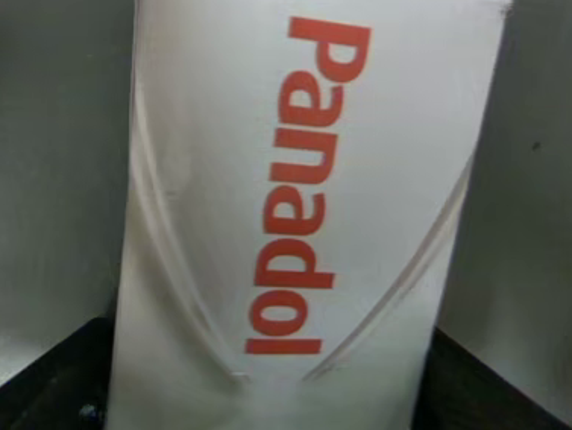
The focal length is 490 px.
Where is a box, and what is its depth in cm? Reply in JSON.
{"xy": [311, 73], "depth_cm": 6.4}
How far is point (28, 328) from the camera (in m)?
0.090
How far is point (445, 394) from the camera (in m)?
0.073
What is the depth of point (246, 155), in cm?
6.5
